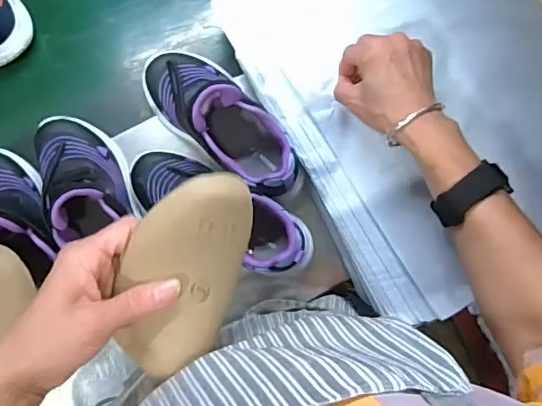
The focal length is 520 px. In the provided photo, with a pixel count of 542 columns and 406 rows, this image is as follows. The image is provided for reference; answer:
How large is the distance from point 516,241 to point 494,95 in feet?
0.682

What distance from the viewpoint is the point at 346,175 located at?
1.721ft

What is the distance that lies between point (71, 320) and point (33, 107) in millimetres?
389

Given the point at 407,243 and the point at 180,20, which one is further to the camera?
the point at 180,20

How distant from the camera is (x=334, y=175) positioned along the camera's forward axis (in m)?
0.528

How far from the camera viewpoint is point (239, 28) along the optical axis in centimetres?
54.7

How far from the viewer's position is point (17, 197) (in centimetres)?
52.0

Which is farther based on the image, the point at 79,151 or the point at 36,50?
the point at 36,50

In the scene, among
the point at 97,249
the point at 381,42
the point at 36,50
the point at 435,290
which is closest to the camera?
the point at 97,249

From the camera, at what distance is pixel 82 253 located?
12.95 inches

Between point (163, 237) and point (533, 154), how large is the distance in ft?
1.285

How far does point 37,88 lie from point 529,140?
0.552m

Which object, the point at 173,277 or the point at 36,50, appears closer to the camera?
the point at 173,277

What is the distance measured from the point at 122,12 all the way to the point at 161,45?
0.204 ft

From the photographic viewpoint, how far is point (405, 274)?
0.514 m

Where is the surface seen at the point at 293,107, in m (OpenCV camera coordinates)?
(0.023, -0.099, 0.536)

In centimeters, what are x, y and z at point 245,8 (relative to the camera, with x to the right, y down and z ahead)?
(-2.8, -20.7, 54.8)

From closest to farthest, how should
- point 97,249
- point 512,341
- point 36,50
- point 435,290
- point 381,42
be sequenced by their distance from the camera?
1. point 97,249
2. point 512,341
3. point 381,42
4. point 435,290
5. point 36,50

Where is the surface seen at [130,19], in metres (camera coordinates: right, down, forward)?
(-0.170, -0.222, 0.625)

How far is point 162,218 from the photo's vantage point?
335mm

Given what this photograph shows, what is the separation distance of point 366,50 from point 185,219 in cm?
22.7

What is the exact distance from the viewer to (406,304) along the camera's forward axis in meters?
0.516

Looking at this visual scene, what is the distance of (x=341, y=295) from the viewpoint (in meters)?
0.572
